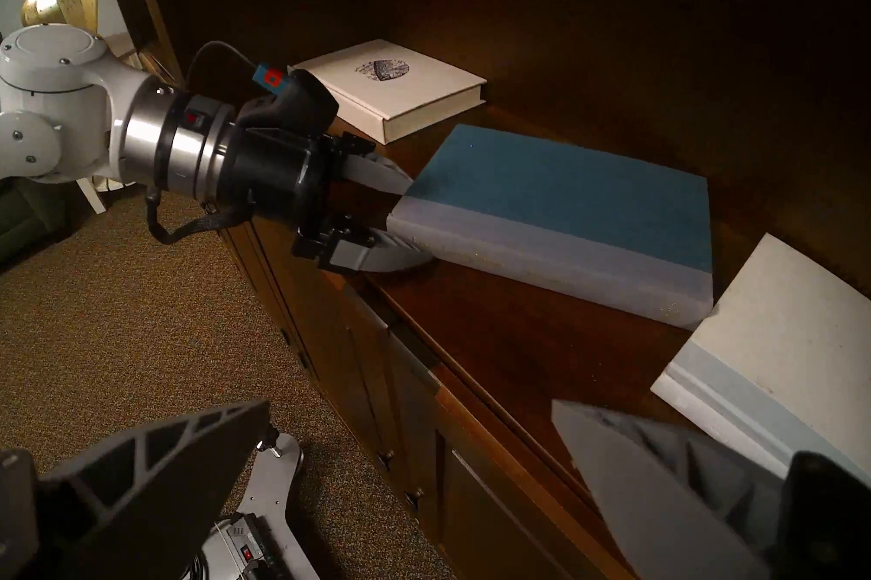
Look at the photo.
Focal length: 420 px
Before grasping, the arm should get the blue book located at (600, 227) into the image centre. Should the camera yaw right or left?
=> Right
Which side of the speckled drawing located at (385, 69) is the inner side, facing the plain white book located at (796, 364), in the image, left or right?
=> Right
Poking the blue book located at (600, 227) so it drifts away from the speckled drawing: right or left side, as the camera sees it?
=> Left
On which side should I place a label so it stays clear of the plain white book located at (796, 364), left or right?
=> Left
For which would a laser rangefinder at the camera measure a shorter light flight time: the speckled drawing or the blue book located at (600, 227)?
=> The blue book
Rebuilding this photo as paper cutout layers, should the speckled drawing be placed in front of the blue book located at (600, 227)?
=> No
